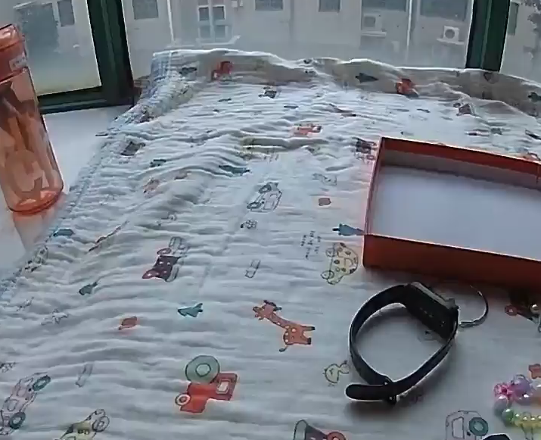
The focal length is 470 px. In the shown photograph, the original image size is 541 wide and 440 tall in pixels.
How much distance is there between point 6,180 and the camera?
0.47m

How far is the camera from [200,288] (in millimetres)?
349

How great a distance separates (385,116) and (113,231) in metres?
0.38

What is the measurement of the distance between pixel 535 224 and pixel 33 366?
45.9 cm

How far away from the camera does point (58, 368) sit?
0.29 metres

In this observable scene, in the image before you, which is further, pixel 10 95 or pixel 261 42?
pixel 261 42

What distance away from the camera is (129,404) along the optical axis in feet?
0.86

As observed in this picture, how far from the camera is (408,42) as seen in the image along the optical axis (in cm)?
69.0

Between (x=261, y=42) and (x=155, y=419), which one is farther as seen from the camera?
(x=261, y=42)

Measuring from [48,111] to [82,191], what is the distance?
0.40 metres

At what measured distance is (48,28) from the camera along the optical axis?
28.74 inches

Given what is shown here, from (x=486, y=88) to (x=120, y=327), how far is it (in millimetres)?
621

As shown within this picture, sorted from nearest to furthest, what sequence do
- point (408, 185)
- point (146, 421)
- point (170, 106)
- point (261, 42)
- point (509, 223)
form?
point (146, 421)
point (509, 223)
point (408, 185)
point (170, 106)
point (261, 42)

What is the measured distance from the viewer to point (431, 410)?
24.9cm

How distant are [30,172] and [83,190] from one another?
67mm

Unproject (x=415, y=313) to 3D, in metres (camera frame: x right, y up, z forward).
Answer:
(0.103, -0.064, 0.314)

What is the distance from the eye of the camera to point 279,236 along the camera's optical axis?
399 mm

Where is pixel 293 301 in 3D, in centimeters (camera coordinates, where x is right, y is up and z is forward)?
(1.7, -5.9, 33.4)

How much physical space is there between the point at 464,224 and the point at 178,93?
0.44 meters

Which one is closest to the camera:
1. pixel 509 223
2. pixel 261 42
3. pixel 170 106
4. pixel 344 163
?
pixel 509 223

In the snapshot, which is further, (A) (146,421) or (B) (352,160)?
(B) (352,160)

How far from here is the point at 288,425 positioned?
246mm

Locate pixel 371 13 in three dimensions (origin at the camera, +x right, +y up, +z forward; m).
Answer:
(0.155, 0.333, 0.676)
